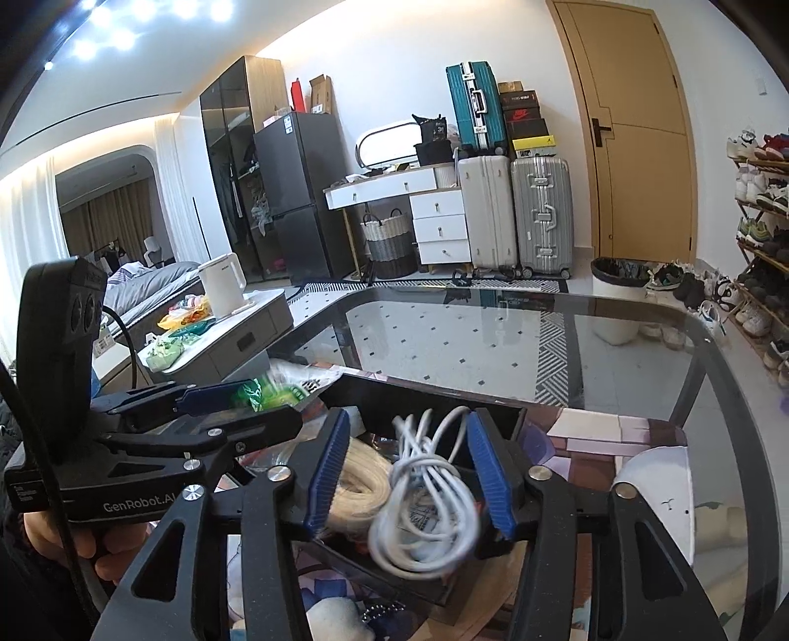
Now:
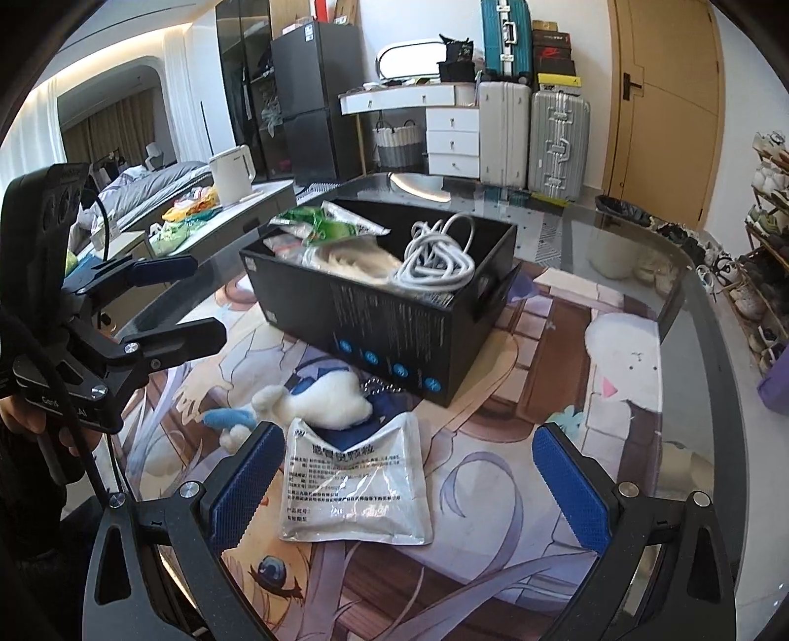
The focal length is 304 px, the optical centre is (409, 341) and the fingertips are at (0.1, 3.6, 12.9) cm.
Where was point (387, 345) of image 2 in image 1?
[380, 593]
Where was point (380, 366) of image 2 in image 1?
[378, 594]
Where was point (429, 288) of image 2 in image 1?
[419, 575]
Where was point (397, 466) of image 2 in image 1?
out of view
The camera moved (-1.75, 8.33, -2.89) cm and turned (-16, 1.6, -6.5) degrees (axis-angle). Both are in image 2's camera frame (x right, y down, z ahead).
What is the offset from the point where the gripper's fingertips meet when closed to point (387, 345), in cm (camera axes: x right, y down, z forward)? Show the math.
Match in image 1: (380, 593)
Lens distortion: too large to triangulate
Estimated depth ≈ 16.8 cm
Right of the camera = (x - centre x) · depth / focal length = (387 - 409) · 16.8 / 304 = -1.2 cm
Down from the camera = (y - centre y) · depth / focal length = (345 - 341) · 16.8 / 304 = 0.2 cm
From the fingertips = (right, down, depth) - fingertips = (-1.2, 0.2, 16.8) - (0.1, 3.6, 12.9) = (-1.3, -3.4, 3.9) cm
Between the fingers? no
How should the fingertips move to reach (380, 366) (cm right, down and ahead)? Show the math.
Match in image 1: (378, 594)
Lens distortion: too large to triangulate
Estimated depth ≈ 18.8 cm
Right of the camera = (x - centre x) · depth / focal length = (380 - 409) · 18.8 / 304 = -1.8 cm
Down from the camera = (y - centre y) · depth / focal length = (366 - 341) · 18.8 / 304 = 1.5 cm
From the fingertips = (right, down, depth) - fingertips = (-1.8, 1.5, 18.8) - (0.1, 3.6, 12.9) = (-1.9, -2.1, 5.9) cm
Between the fingers? no
